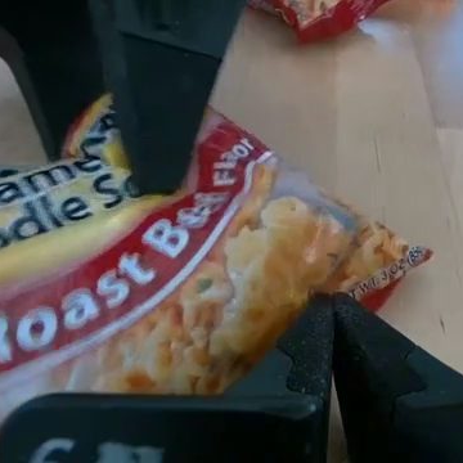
Q: is the red-and-yellow Maruchan packet at column 63, row 283 more right than the gripper fingers
A: no
